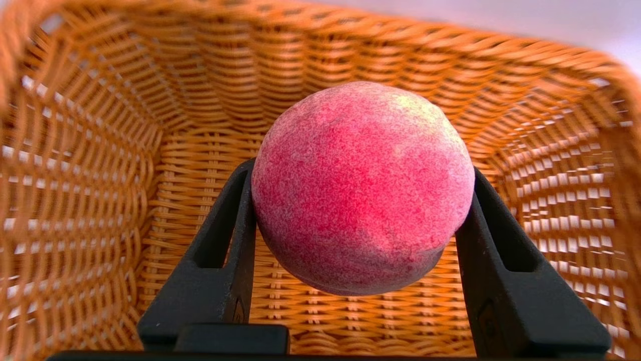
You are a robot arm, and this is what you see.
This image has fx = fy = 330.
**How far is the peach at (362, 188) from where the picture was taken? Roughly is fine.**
Around 3 in.

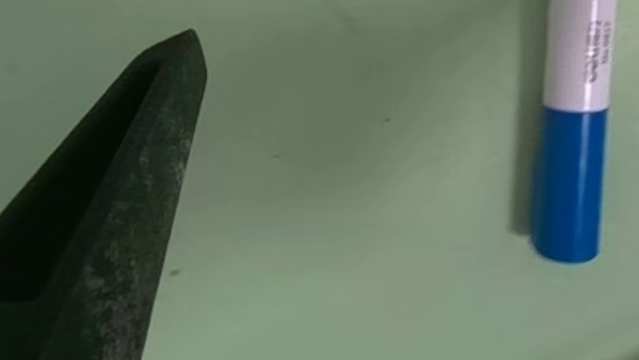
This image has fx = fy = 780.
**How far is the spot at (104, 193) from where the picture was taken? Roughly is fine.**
Around 4 in.

